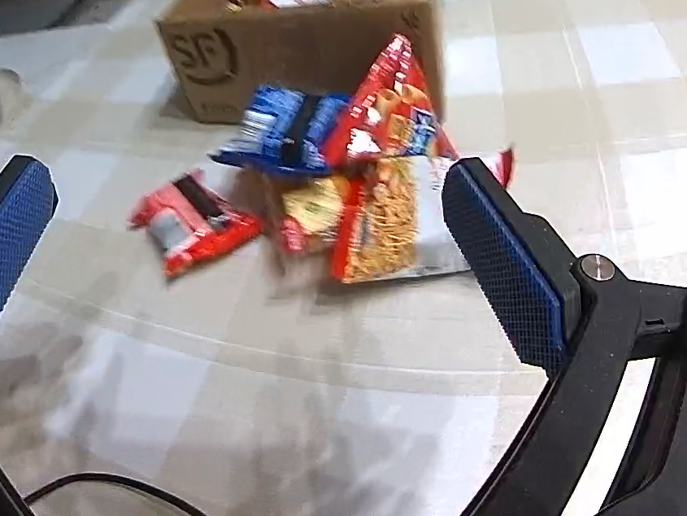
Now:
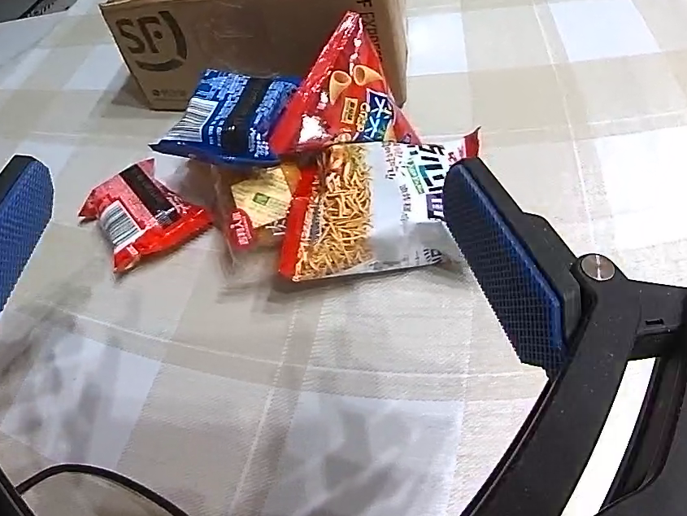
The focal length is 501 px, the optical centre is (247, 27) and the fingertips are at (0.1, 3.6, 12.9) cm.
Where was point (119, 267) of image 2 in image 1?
[170, 271]
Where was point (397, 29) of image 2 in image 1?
[438, 51]
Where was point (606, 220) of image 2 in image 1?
[627, 231]
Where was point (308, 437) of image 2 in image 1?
[340, 431]
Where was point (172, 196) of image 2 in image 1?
[223, 204]
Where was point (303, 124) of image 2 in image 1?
[353, 139]
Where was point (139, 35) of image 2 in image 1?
[192, 50]
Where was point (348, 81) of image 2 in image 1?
[395, 99]
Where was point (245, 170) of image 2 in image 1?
[299, 180]
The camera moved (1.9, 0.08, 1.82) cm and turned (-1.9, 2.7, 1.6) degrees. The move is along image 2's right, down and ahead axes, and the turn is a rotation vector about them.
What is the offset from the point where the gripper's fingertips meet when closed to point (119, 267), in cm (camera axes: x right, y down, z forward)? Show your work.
In image 1: (170, 271)
Lens distortion: too large to triangulate
Depth by eye: about 25.7 cm
Right of the camera: about -7.4 cm
Down from the camera: about 13.7 cm
Offset = (right, down, depth) - fingertips = (-7.4, 13.7, 25.7) - (0.1, 3.6, 12.9) = (-7.5, 10.1, 12.8) cm
Between the fingers? no
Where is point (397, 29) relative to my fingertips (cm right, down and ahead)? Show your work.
In image 1: (438, 51)
Lens distortion: too large to triangulate
Depth by eye: about 29.6 cm
Right of the camera: about 9.1 cm
Down from the camera: about 0.1 cm
Offset = (right, down, depth) - fingertips = (9.1, 0.1, 29.6) - (0.1, 3.6, 12.9) = (9.0, -3.5, 16.7) cm
Between the fingers? no
